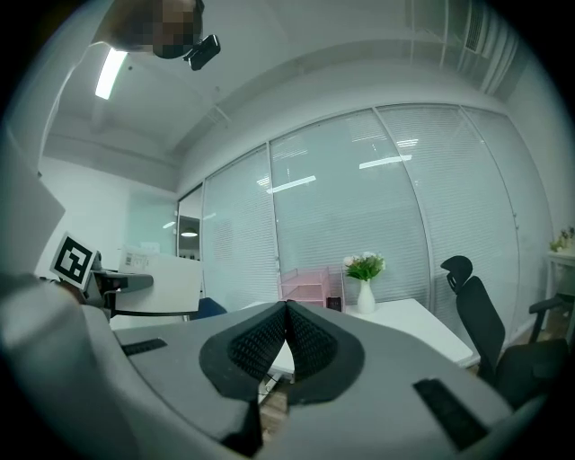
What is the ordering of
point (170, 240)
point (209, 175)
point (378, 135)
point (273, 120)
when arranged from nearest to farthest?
point (378, 135), point (273, 120), point (209, 175), point (170, 240)

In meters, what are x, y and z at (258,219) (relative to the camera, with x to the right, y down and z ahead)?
(-0.274, -0.095, 1.233)

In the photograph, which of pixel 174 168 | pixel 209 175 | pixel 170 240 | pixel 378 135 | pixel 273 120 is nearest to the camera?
pixel 378 135

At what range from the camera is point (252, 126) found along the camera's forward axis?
150.7 cm

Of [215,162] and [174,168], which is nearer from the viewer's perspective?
[215,162]

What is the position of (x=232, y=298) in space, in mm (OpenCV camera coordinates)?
(-569, 703, 1245)

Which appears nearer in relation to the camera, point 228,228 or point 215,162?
point 228,228

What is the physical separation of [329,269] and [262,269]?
56.0 cm

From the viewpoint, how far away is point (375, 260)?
0.665m

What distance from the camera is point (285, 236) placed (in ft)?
3.556

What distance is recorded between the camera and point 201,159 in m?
1.934

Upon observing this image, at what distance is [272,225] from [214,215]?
87.1cm

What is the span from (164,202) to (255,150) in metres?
1.979

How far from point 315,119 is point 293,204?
0.909 meters

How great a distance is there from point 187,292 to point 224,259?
1.199 metres

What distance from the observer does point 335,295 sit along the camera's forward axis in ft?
2.806

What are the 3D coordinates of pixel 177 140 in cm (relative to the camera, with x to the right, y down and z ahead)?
(-213.5, -173.0, 190.4)

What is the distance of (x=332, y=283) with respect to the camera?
879 mm

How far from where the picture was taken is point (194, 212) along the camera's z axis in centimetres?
185.4

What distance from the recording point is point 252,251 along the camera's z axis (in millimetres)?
1210

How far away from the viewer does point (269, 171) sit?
124.6 centimetres

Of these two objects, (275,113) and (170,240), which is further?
(170,240)

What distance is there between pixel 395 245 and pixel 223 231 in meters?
1.572
